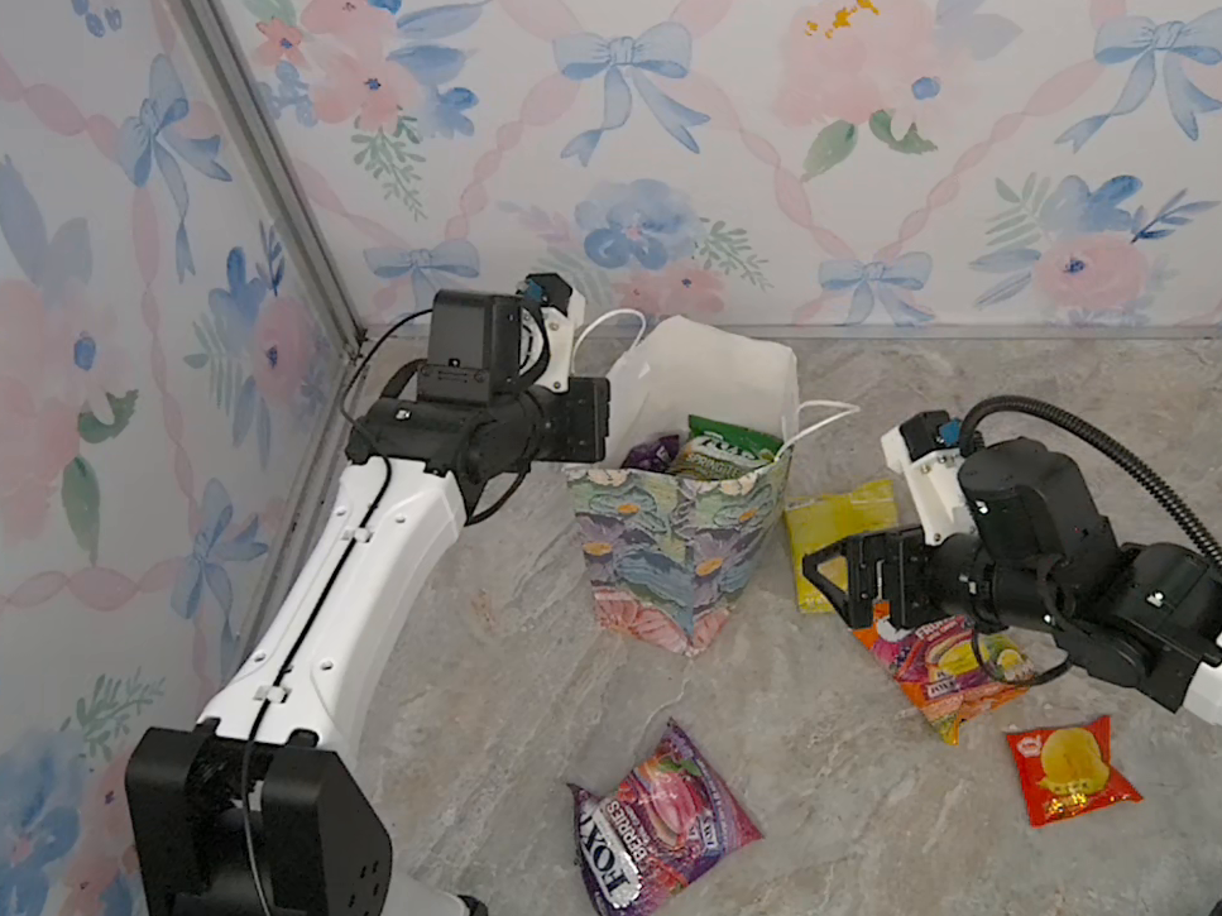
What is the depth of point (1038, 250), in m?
1.180
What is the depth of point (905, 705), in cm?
91.3
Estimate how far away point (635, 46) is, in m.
0.977
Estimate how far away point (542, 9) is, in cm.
94.2
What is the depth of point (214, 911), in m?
0.438
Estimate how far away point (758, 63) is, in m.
0.984
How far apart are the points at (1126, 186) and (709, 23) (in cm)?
52.0
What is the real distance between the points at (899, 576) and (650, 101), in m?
0.633
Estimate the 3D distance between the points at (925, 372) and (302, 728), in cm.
90.2
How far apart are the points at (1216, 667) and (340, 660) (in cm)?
44.6
